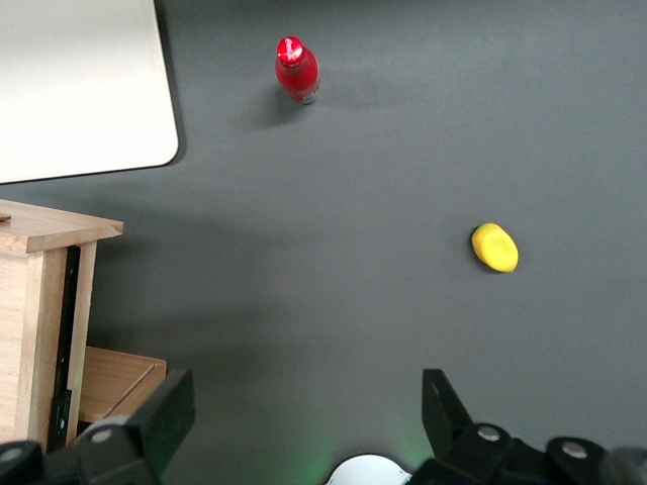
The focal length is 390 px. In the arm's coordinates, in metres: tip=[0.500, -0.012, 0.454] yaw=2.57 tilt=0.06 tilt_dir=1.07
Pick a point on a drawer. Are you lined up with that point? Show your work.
Drawer: pixel (45, 231)
Going straight down, the gripper lands at: (322, 222)
Offset right in the picture: about -0.244 m
Offset up in the picture: about 0.031 m (measured parallel to the ground, though from here the point appears below the landing spot)
Picture right, in the arm's axes = (cos(yaw), sin(yaw)) = (cos(2.57), sin(2.57)) = (-0.841, 0.541)
Picture up, in the arm's axes = (-sin(yaw), cos(yaw)) = (-0.541, -0.841)
Move = offset right * picture right + offset up * picture up = -0.244 * (-0.841, 0.541) + 0.031 * (-0.541, -0.841) = (0.188, -0.158) m
Goal = tip + move = (0.500, -0.012) + (0.188, -0.158) = (0.688, -0.170) m
Distance to move = sqrt(0.188^2 + (-0.158)^2) = 0.246 m
Lined up (within 0.02 m)? 0.246 >= 0.02, so no
